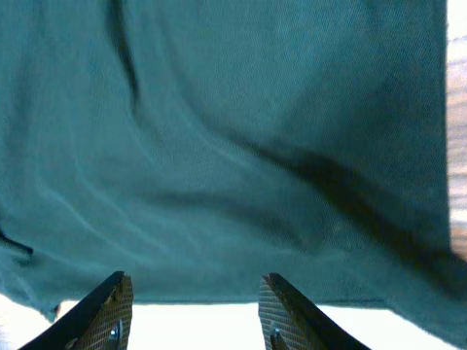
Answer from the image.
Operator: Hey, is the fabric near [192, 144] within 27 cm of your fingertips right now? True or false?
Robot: true
